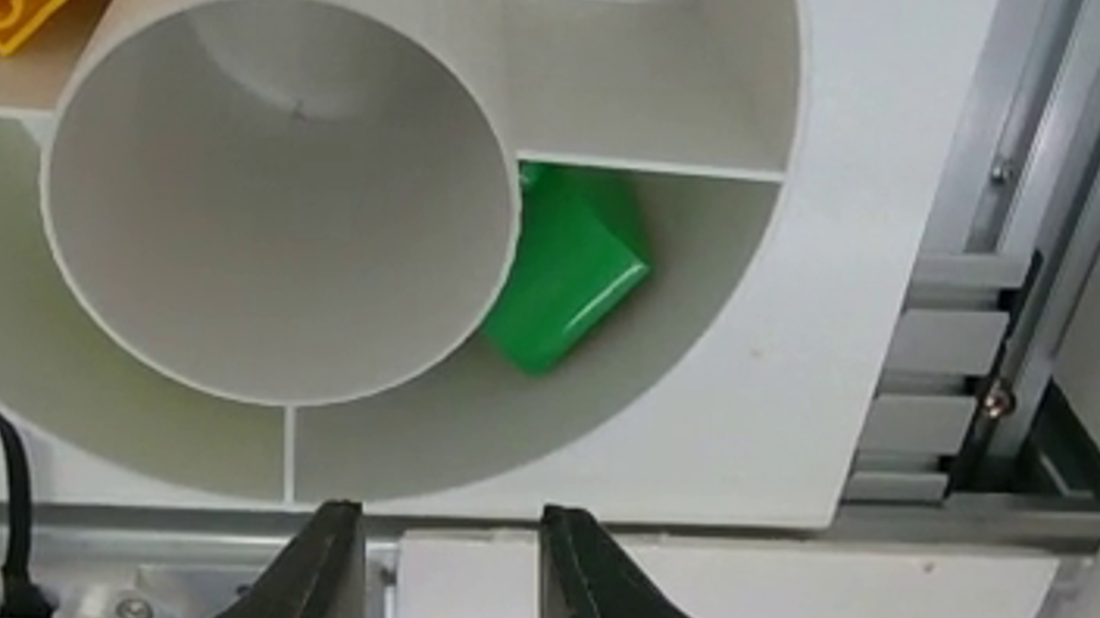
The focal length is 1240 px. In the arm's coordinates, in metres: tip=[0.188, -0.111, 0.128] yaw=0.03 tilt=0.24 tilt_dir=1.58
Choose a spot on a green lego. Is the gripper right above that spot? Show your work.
Green lego: at (570, 269)
Going straight down, the gripper lands at: (449, 376)
Offset right in the image ≈ 0.022 m
Offset up in the image ≈ -0.012 m (measured parallel to the ground, though from here the point appears above the landing spot)
Image right, in the arm's axes = (cos(yaw), sin(yaw)) = (cos(0.03), sin(0.03)) = (1.000, 0.030)
Image up, in the arm's axes = (-sin(yaw), cos(yaw)) = (-0.030, 1.000)
Move = offset right × image right + offset up × image up = 0.022 × (1.000, 0.030) + (-0.012) × (-0.030, 1.000) = (0.022, -0.011) m
Target = tip + move = (0.188, -0.111) + (0.022, -0.011) = (0.210, -0.122) m
Length of the move = √(0.022² + (-0.011)²) = 0.025 m
Lined up (within 0.02 m)? 0.025 ≥ 0.02, so no
